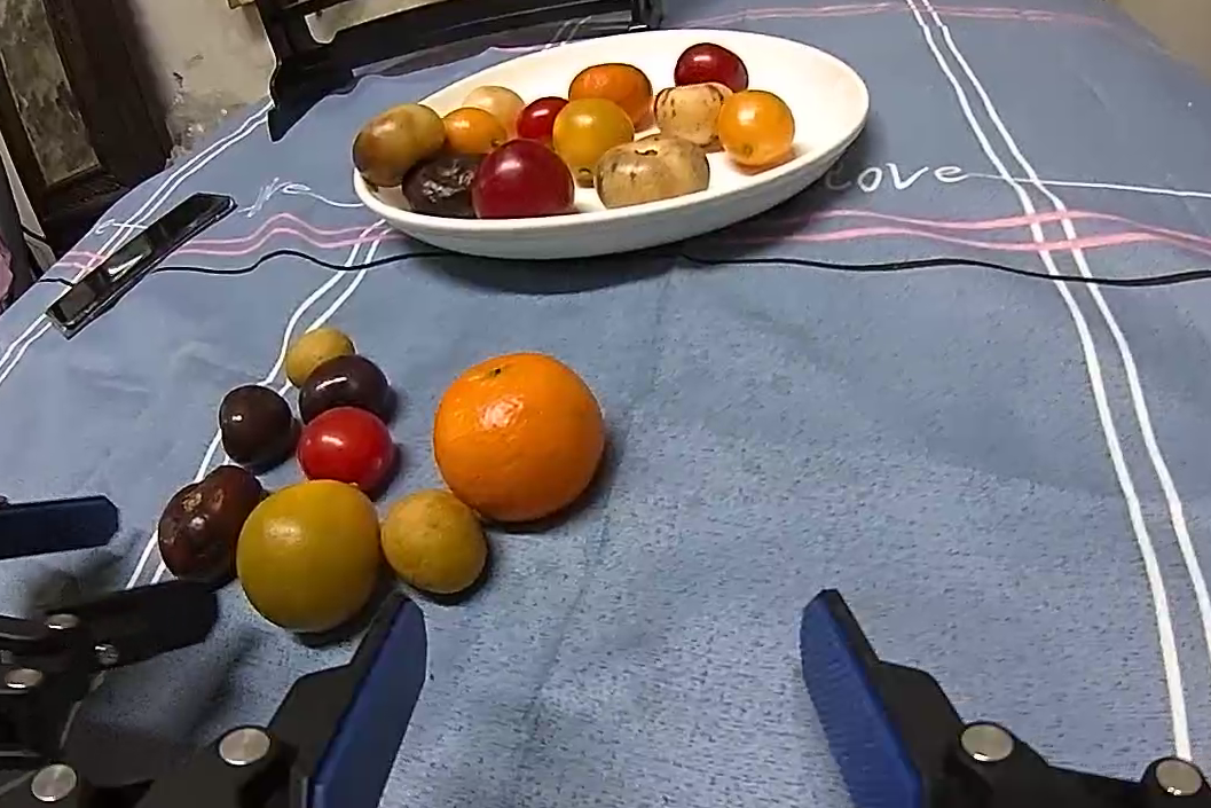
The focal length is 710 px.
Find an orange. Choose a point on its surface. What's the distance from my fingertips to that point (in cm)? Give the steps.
Where the fingertips would meet: pixel (623, 619), depth ≈ 12.9 cm
Orange: pixel (521, 434), depth ≈ 17.0 cm
Ahead = object depth − fingertip depth = 17.0 − 12.9 = 4.1 cm
Right of the fingertips ≈ -2.4 cm
Down from the fingertips ≈ -3.4 cm
Total distance = √(ahead² + right² + down²) = √(4.1² + (-2.4)² + (-3.4)²) = 5.8 cm
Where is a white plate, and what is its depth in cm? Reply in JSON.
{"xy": [827, 97], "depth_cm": 31.3}
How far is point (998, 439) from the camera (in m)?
0.17
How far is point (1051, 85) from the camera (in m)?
0.32
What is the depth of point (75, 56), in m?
1.08
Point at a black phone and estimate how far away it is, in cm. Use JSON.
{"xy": [197, 212], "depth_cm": 43.1}
